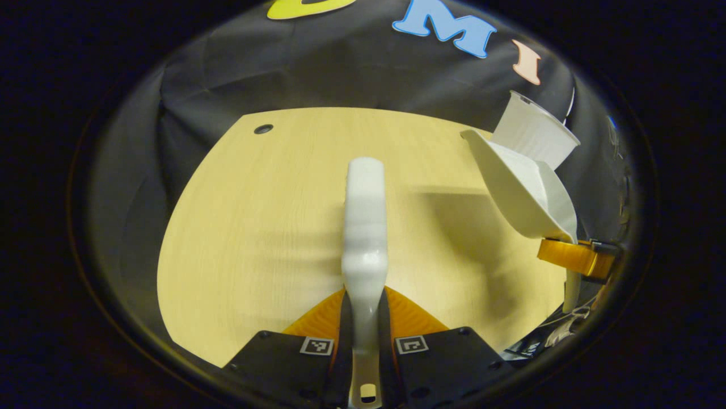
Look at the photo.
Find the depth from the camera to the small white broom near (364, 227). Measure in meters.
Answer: roughly 0.131 meters
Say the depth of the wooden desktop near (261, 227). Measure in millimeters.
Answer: roughly 237 millimeters
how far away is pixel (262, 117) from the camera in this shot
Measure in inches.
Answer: roughly 16.7 inches
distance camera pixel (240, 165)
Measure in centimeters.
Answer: roughly 30.2 centimeters
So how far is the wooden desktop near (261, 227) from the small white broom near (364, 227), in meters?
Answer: roughly 0.186 meters
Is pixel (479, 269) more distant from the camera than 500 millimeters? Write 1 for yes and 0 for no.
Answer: 0
